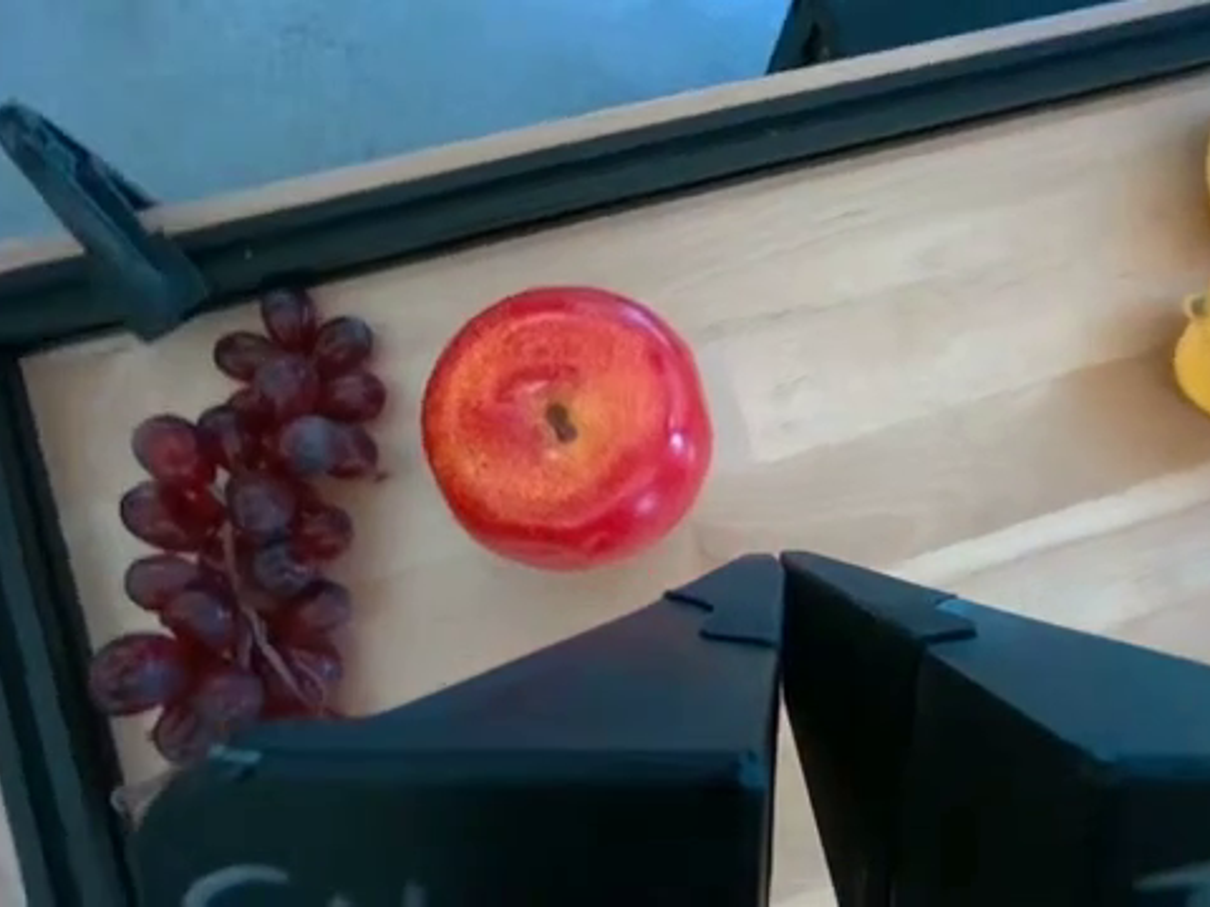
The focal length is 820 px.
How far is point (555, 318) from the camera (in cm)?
21.2
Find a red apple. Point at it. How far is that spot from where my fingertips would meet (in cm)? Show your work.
Where the fingertips would meet: at (769, 602), depth ≈ 11.0 cm
Red apple: at (563, 419), depth ≈ 21.0 cm
Forward = object depth - fingertip depth = 21.0 - 11.0 = 10.0 cm
Right of the fingertips ≈ -4.4 cm
Down from the fingertips ≈ -2.9 cm
Straight-line distance = √(forward² + right² + down²) = √(10.0² + (-4.4)² + (-2.9)²) = 11.3 cm
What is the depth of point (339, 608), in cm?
23.6
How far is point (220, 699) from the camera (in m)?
0.210
